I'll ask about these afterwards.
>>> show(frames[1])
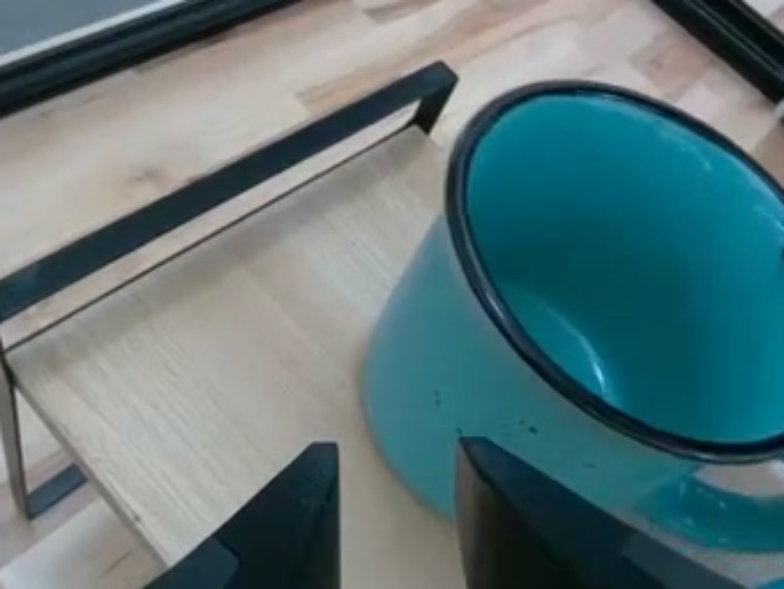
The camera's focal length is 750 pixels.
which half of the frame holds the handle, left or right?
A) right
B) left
A) right
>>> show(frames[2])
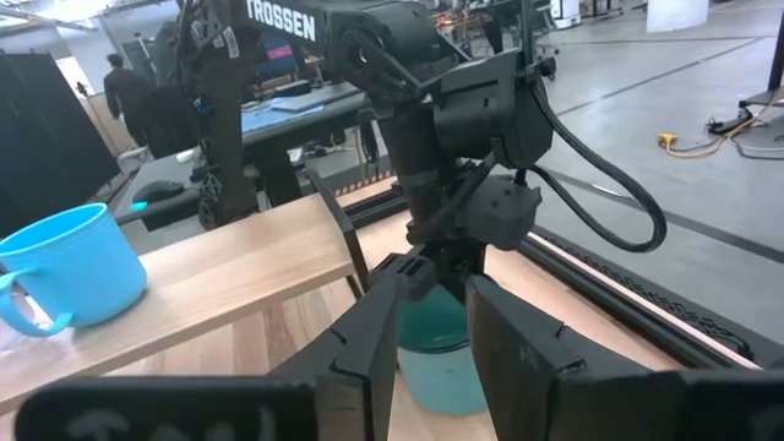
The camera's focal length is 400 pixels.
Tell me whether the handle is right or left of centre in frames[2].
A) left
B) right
A) left
